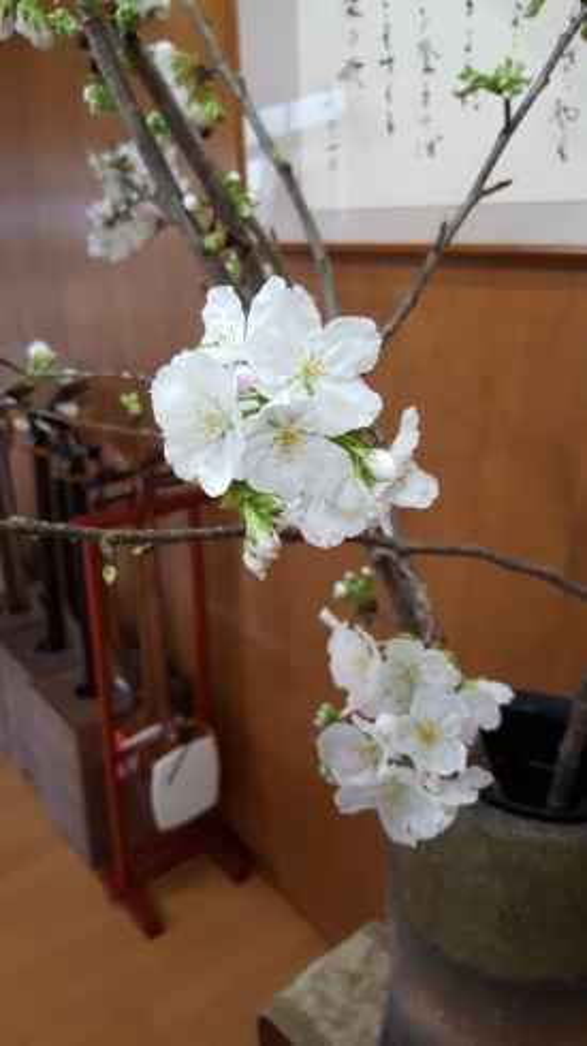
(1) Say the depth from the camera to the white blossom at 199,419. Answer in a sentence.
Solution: From where the picture was taken, the white blossom at 199,419 is about 0.318 meters away.
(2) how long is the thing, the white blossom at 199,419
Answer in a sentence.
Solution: End to end, the white blossom at 199,419 spans about 0.039 meters.
